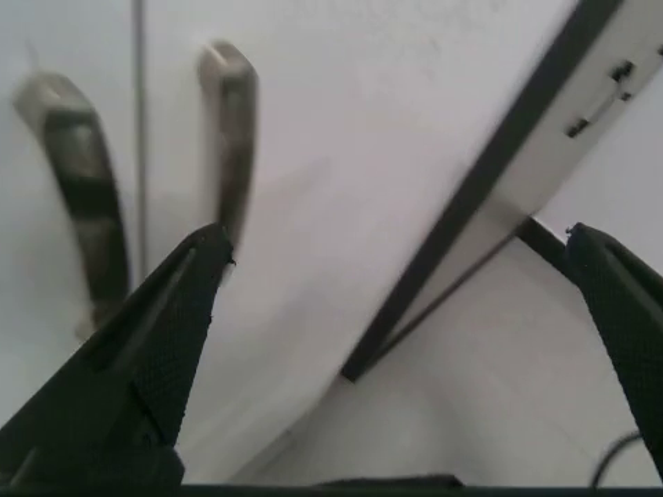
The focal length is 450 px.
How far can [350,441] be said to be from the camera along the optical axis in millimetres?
858

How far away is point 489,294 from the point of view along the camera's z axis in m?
1.226

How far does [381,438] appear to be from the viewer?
0.878 meters

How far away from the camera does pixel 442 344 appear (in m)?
1.078

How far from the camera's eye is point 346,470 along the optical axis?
82.1cm
